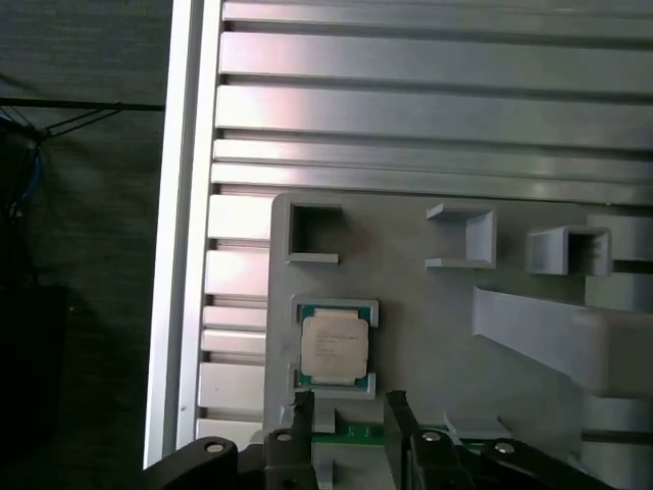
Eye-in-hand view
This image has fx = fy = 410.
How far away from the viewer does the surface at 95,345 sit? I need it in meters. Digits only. 1.121
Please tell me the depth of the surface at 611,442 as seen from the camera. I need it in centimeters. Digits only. 27.7
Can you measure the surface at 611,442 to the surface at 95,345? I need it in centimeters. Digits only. 119.7
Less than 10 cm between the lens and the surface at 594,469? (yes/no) no
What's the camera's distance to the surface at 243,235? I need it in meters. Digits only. 0.288
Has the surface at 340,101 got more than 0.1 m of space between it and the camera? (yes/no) yes
